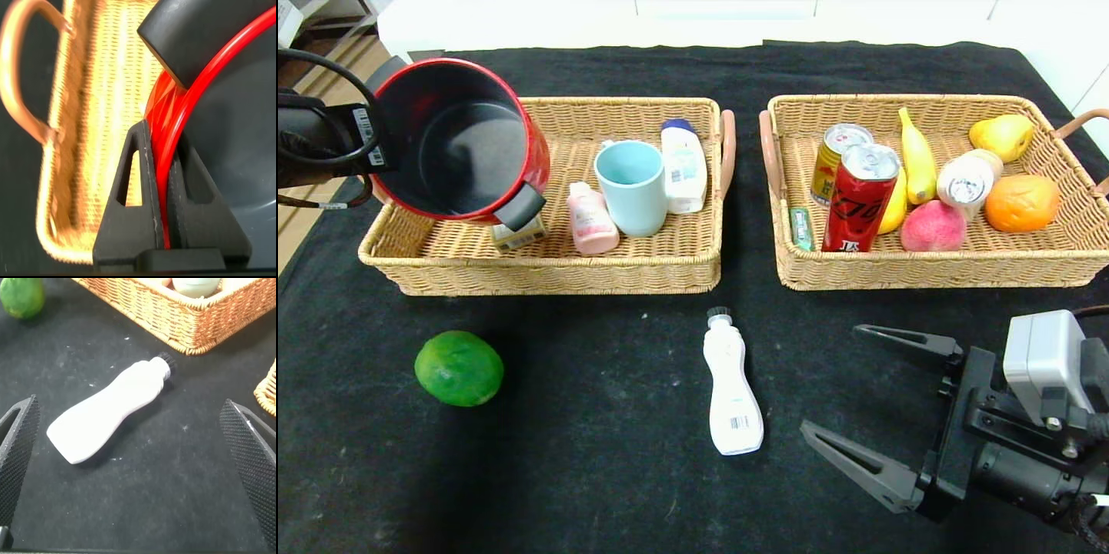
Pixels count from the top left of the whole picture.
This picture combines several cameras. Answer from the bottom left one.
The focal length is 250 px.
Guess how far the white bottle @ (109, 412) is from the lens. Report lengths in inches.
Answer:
9.0in, roughly.
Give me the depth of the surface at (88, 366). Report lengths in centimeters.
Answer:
I'd say 31.0cm.
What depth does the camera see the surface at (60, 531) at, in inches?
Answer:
Maybe 7.7in.
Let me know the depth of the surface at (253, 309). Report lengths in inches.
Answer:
It's roughly 12.8in from the lens.
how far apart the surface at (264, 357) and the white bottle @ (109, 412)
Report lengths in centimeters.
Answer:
19.6cm
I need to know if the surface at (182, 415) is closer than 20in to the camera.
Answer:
yes
